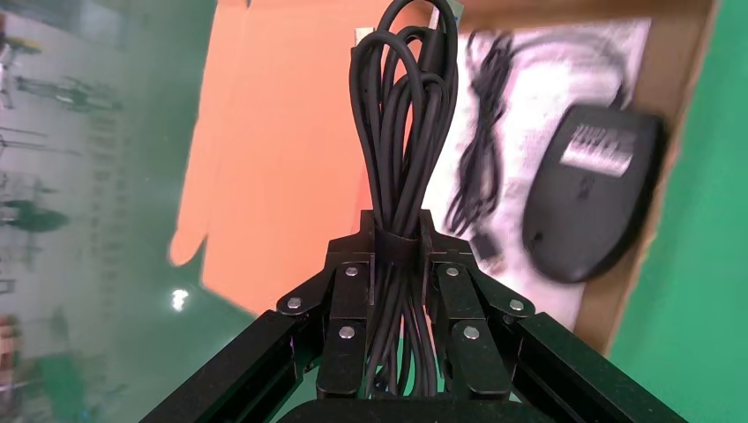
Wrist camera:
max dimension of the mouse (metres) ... 0.102
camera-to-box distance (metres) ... 0.197
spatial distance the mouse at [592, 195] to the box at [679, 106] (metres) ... 0.061
